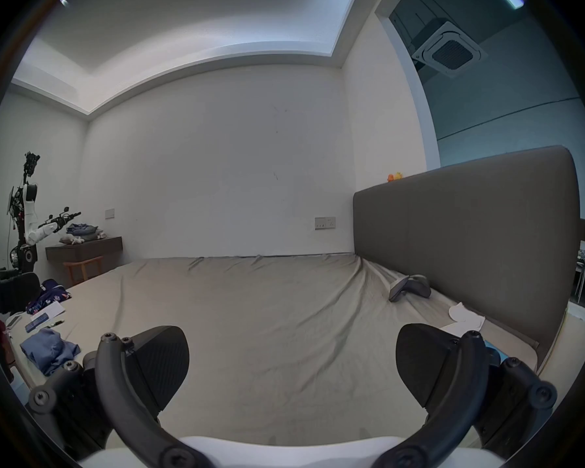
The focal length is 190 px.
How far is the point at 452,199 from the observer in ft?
1.629

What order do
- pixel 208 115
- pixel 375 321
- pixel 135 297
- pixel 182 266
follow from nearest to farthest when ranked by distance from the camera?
pixel 375 321 → pixel 135 297 → pixel 182 266 → pixel 208 115

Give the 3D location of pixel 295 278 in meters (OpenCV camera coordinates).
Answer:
(0.016, 0.230, 0.946)

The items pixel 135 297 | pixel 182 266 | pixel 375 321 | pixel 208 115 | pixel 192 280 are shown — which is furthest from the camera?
pixel 208 115

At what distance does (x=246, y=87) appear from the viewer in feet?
4.406

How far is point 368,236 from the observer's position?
1.238 m

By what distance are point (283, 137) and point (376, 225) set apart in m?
1.023

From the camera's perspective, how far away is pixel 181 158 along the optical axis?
135.8 cm

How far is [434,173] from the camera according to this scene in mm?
583

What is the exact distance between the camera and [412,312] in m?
0.505

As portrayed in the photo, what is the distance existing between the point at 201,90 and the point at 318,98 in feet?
3.670

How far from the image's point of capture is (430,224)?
629mm

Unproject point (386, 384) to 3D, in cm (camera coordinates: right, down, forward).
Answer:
(18.8, 29.7, 25.6)

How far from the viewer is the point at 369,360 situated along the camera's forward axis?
33.8 cm

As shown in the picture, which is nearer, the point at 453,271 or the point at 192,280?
the point at 453,271

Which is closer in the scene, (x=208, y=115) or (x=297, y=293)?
(x=297, y=293)

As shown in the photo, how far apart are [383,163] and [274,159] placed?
84.3 cm

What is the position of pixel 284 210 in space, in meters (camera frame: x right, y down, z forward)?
(-0.062, -0.186, 1.488)

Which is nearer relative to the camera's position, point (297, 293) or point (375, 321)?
point (375, 321)

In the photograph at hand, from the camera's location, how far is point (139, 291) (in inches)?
27.34

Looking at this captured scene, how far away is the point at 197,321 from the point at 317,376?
1.384 ft

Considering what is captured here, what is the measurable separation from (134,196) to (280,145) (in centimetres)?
146.0

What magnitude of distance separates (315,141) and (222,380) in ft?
5.336
